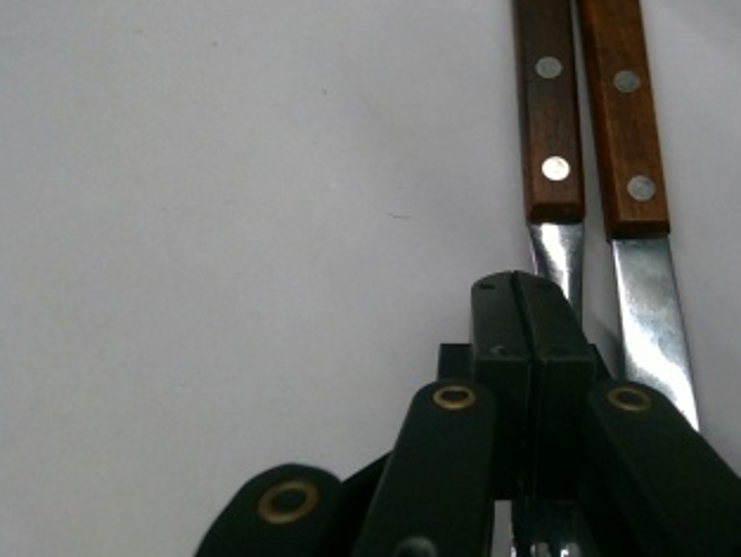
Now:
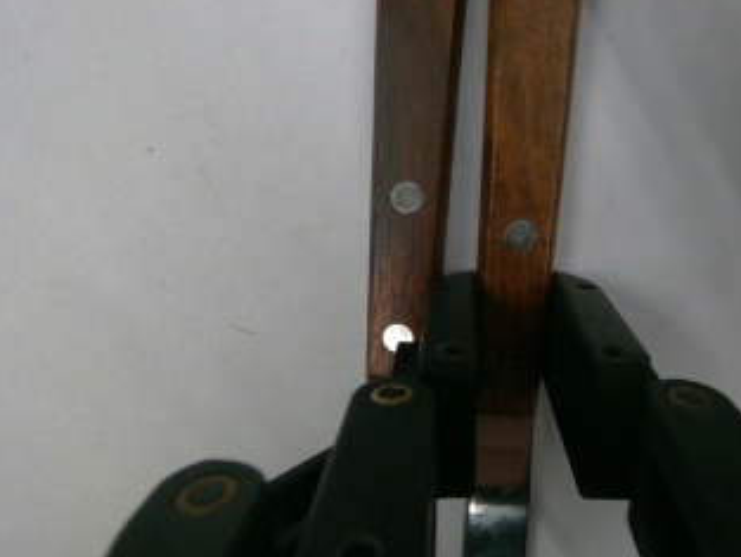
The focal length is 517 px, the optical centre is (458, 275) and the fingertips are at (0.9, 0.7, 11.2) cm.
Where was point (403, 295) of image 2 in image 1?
[556, 134]
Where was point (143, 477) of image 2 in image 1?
[290, 384]
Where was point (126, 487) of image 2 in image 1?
[271, 398]
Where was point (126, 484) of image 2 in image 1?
[272, 395]
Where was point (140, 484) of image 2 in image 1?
[286, 395]
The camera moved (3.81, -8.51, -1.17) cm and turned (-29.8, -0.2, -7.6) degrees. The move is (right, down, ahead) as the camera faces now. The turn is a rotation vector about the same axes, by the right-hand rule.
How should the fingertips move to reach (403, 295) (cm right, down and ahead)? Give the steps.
Match in image 1: (556, 134)
Lens distortion: small
Corrected for the turn = (556, 134) rotated by (29.8, 0.2, 7.6) degrees = (639, -219)
Disparity in y = -219 - 295 = -514 px
Pixels from centre = -219 - 275 = -494 px
Depth = (focal length * move down - pixels from centre * move ahead) / disparity = (517 * (-8.51) - (-494) * (-1.17)) / (-514) = (-4399.67 - 577.98) / (-514) = -4977.65 / (-514) = 9.7 cm
Right of the camera = (x - centre x) * depth / focal length = (403 - 458) * 9.7 / 517 = -1.0 cm
Down from the camera = (y - centre y) * depth / focal length = (295 - 275) * 9.7 / 517 = 0.4 cm
Offset = (right, down, depth) - fingertips = (-1.0, 0.4, 9.7) - (0.9, 0.7, 11.2) = (-1.9, -0.3, -1.5) cm
Between the fingers? yes
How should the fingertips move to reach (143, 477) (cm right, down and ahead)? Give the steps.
Match in image 1: (290, 384)
Lens distortion: small
Corrected for the turn = (290, 384) rotated by (29.8, 0.2, 7.6) degrees = (291, 84)
Disparity in y = 84 - 477 = -393 px
Pixels from centre = 84 - 275 = -191 px
Depth = (focal length * move down - pixels from centre * move ahead) / disparity = (517 * (-8.51) - (-191) * (-1.17)) / (-393) = (-4399.67 - 223.47) / (-393) = -4623.14 / (-393) = 11.8 cm
Right of the camera = (x - centre x) * depth / focal length = (143 - 458) * 11.8 / 517 = -7.2 cm
Down from the camera = (y - centre y) * depth / focal length = (477 - 275) * 11.8 / 517 = 4.6 cm
Offset = (right, down, depth) - fingertips = (-7.2, 4.6, 11.8) - (0.9, 0.7, 11.2) = (-8.1, 3.9, 0.6) cm
Between the fingers? no
